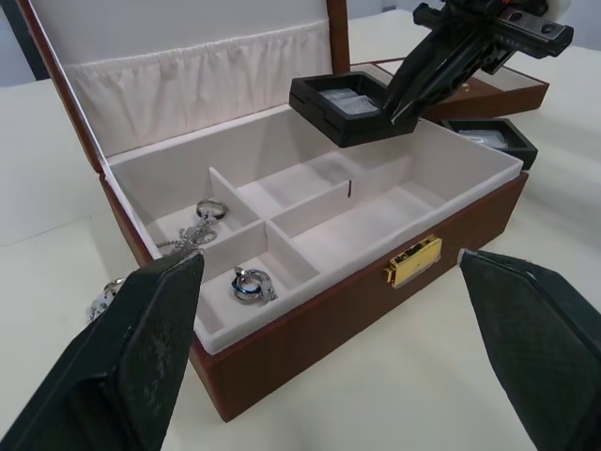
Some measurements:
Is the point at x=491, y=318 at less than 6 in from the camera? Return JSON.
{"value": true}
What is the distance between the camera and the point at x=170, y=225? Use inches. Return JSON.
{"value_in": 10.8}
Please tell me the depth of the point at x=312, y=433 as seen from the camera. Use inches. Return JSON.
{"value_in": 6.6}
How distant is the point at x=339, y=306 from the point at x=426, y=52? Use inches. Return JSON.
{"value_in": 6.7}
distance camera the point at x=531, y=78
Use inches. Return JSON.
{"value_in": 16.9}
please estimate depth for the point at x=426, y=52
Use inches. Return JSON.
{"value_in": 9.2}
